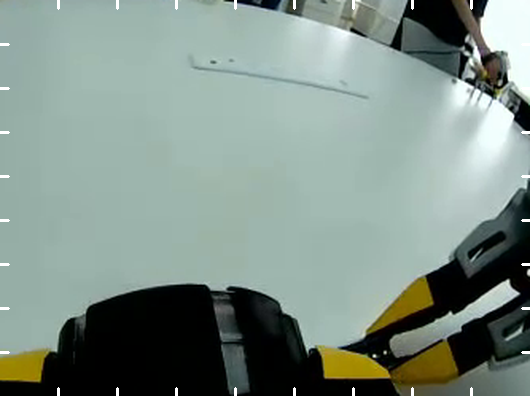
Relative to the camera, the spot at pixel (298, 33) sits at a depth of 82.2 cm.
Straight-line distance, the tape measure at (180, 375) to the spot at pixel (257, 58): 55.3 cm.
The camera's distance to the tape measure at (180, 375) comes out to 7.2 cm.
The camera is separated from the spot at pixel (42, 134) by 24.8 cm.
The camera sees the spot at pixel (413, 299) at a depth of 17.8 cm.
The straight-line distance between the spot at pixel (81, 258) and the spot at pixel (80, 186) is 6.6 cm.
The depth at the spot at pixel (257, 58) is 54.6 cm.
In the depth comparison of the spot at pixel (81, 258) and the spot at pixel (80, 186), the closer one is the spot at pixel (81, 258).
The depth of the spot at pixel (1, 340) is 12.2 cm.
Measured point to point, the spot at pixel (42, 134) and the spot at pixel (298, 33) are 74.8 cm apart.
